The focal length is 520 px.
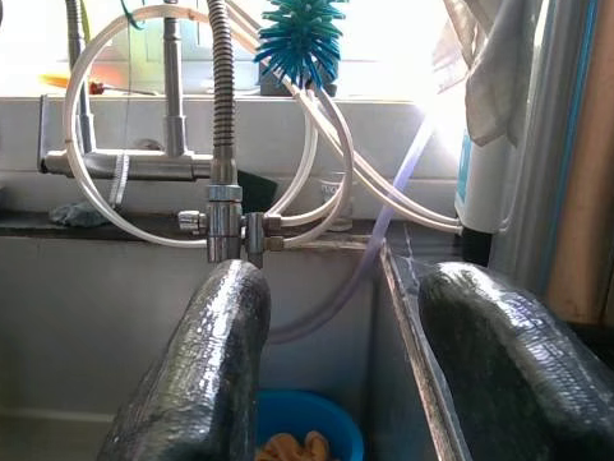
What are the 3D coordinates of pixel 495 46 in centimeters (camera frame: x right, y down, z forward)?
(13.0, -12.7, 35.8)

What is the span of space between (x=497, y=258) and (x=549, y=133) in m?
0.094

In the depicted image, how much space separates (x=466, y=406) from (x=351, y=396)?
47.1 centimetres

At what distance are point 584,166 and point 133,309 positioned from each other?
0.434 metres

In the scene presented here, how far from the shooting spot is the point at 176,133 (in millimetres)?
491

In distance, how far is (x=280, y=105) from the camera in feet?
1.692

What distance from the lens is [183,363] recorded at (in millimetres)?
63

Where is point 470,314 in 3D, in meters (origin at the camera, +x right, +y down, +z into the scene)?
(0.026, 0.013, 0.080)

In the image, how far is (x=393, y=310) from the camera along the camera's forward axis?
36.5 centimetres

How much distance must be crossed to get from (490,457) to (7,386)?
63.1cm

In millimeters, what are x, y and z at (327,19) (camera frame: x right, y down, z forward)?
(13, -137, 333)

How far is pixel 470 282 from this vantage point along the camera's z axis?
0.280 feet

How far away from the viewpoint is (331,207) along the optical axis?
1.186ft

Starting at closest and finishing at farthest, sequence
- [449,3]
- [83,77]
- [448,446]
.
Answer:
[448,446], [449,3], [83,77]

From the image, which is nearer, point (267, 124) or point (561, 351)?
point (561, 351)

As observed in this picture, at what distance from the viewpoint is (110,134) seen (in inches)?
21.22

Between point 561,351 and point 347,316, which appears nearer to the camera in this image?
point 561,351

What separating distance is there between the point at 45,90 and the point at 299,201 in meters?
0.317

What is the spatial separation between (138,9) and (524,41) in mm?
330

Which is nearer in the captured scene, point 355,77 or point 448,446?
point 448,446

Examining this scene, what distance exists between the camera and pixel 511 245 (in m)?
0.320

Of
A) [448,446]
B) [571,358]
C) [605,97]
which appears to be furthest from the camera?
[605,97]

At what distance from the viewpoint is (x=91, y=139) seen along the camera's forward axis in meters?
0.503
